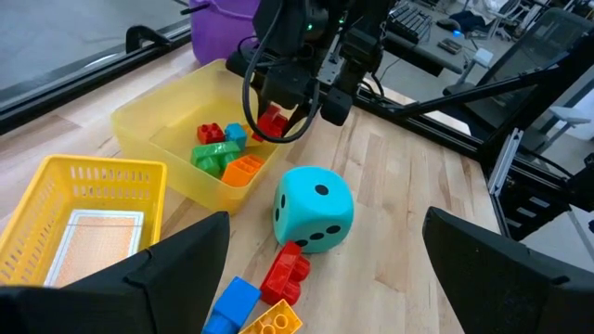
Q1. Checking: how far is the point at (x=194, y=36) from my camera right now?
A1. Roughly 55.6cm.

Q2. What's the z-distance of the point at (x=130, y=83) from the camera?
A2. Roughly 50.5cm.

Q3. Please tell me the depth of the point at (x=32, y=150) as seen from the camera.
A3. Roughly 35.9cm.

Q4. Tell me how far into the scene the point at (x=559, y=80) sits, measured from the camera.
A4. Roughly 56.2cm.

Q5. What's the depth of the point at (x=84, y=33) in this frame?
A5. Roughly 217.8cm.

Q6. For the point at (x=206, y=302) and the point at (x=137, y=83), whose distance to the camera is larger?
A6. The point at (x=137, y=83).

